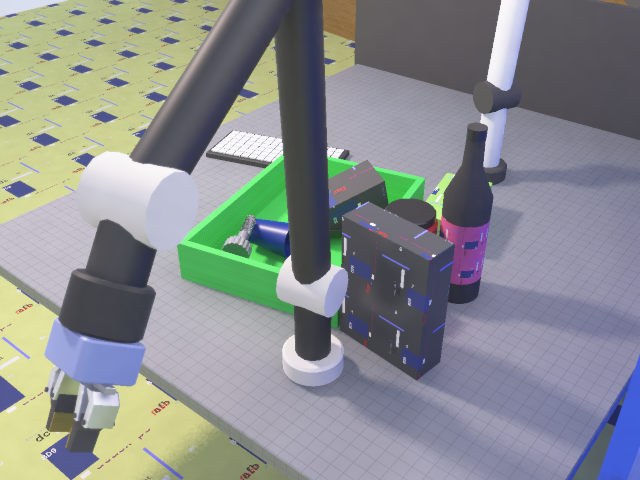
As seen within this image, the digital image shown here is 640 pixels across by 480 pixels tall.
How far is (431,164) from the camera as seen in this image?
1577 mm

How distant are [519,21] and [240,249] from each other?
2.210ft

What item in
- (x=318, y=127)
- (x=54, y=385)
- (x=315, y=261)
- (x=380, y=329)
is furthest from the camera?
(x=380, y=329)

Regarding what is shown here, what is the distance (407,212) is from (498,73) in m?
0.432

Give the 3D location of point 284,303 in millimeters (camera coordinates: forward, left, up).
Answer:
(1138, 58, -103)

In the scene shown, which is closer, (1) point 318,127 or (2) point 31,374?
(1) point 318,127

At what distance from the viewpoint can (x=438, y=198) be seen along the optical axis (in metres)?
1.325

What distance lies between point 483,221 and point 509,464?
0.366m

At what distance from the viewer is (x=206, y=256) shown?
116.5 cm

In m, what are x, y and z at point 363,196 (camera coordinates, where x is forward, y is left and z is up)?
(1.259, -0.078, 0.078)

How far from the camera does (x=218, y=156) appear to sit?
1.591 m

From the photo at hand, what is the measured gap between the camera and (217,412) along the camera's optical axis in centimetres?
96.7

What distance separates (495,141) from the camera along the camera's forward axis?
1.457 metres

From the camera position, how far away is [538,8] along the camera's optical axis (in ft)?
5.570

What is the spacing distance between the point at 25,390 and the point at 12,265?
90.8cm

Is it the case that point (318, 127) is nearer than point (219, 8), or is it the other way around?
point (318, 127)

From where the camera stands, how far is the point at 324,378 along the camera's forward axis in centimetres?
99.8
